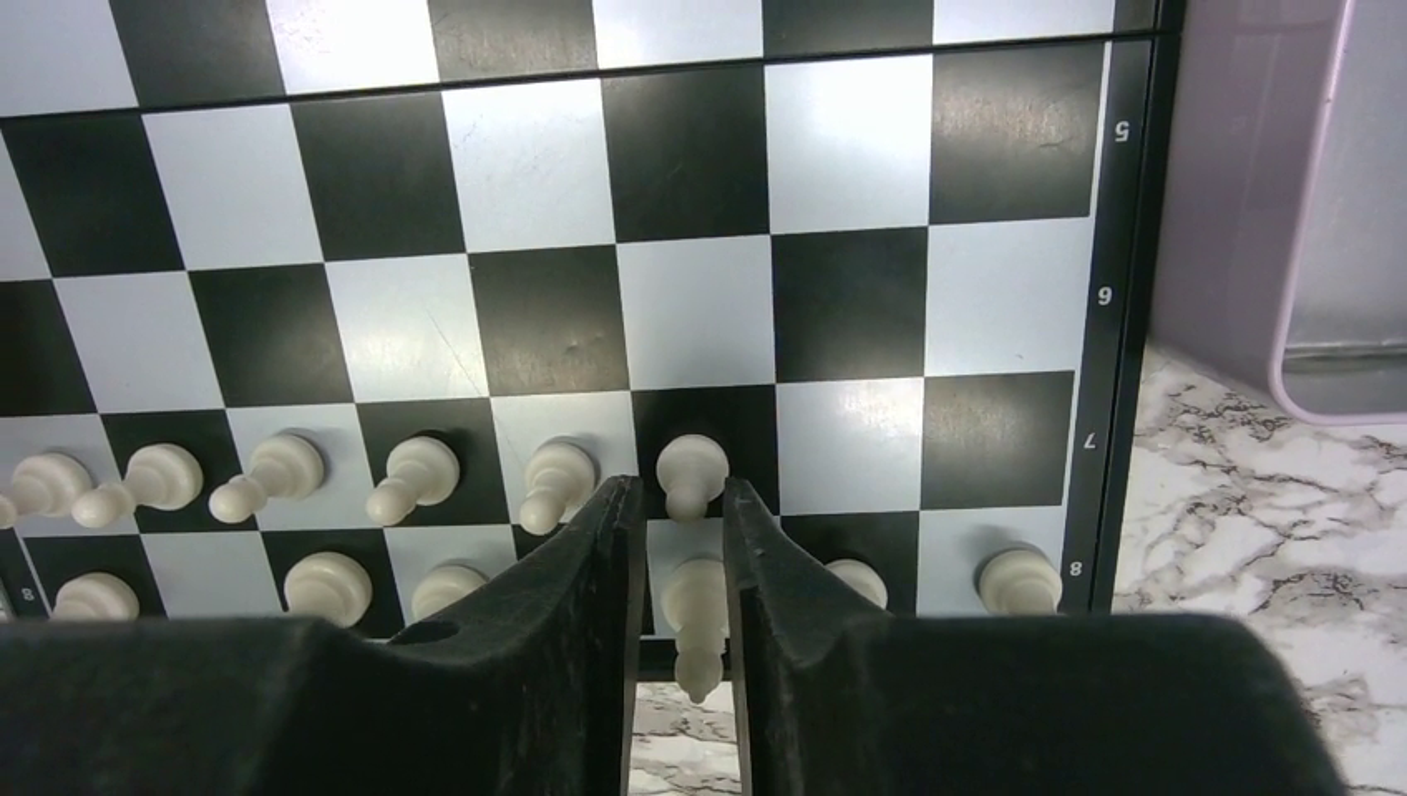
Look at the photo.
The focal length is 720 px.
Query: Can you estimate how wide the cream pawn seen at (692, 473) actually is? Answer in centimeters.
Result: 1.6 cm
Query: How far are the pale container seen at (1278, 199) and the cream pawn seen at (692, 473) from each other? Answer in centimeters.
Result: 11.3 cm
Query: Where along the depth axis is the cream pawn seen at (692, 473), counting from the camera? Answer in centimeters.
Result: 15.5 cm
